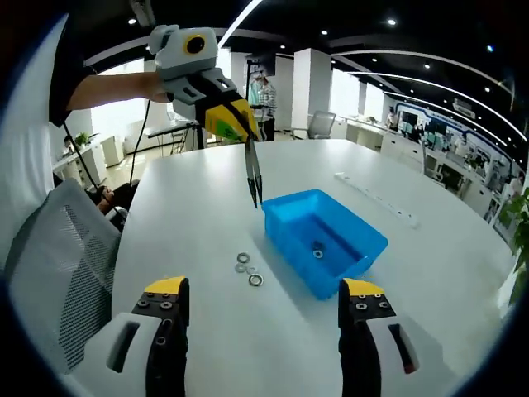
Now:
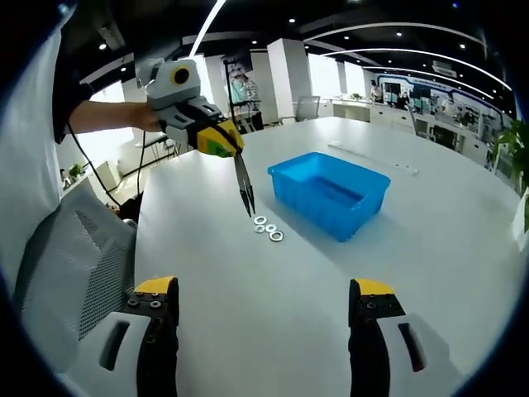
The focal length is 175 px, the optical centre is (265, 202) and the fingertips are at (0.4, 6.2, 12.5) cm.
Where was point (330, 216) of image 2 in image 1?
[314, 274]
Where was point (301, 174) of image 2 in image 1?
[296, 212]
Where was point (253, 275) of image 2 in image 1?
[224, 316]
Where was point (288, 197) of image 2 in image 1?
[278, 239]
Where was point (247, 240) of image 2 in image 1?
[226, 276]
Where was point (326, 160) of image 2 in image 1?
[327, 201]
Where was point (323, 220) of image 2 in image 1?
[307, 275]
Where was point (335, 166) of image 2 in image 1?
[334, 210]
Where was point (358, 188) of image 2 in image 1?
[353, 239]
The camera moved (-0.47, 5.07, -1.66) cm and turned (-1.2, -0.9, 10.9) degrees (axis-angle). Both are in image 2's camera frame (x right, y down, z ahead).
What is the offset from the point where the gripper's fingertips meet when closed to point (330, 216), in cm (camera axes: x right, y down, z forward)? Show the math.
Same point in image 1: (314, 274)
Lens distortion: too large to triangulate
Estimated depth ~ 20.1 cm
Right of the camera ~ 7.8 cm
Down from the camera ~ 1.7 cm
Offset = (right, down, depth) - fingertips = (7.8, 1.7, 20.1) - (0.4, 6.2, 12.5) = (7.4, -4.5, 7.6) cm
Between the fingers? no
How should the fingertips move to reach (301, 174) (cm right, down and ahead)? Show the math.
Same point in image 1: (296, 212)
Lens distortion: small
With the camera's turn undone = (296, 212) rotated by (1.2, 0.9, -10.9) degrees = (300, 202)
Parallax in y = 202 - 174 = 28 px
Pixels from centre = 202 - 202 = 0 px
Depth = (focal length * move down - pixels from centre * move ahead) / parallax = (175 * 5.07 - 0 * (-1.66)) / 28 = (887.25 - 0) / 28 = 887.25 / 28 = 31.7 cm
Right of the camera = (x - centre x) * depth / focal length = (301 - 265) * 31.7 / 175 = 6.5 cm
Down from the camera = (y - centre y) * depth / focal length = (174 - 202) * 31.7 / 175 = -5.1 cm
Offset = (right, down, depth) - fingertips = (6.5, -5.1, 31.7) - (0.4, 6.2, 12.5) = (6.1, -11.3, 19.2) cm
Between the fingers? no
